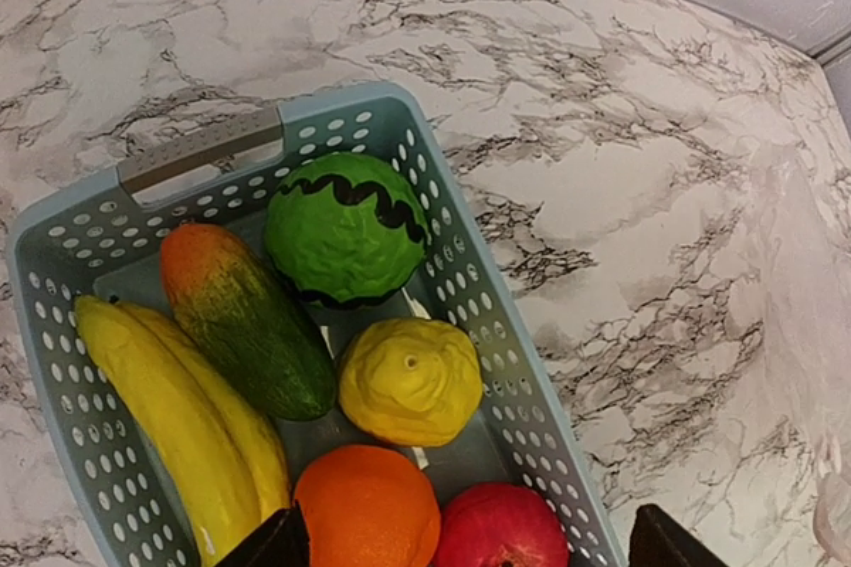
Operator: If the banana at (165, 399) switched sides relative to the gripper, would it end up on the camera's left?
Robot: no
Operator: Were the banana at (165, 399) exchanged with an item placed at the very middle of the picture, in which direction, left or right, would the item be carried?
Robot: left
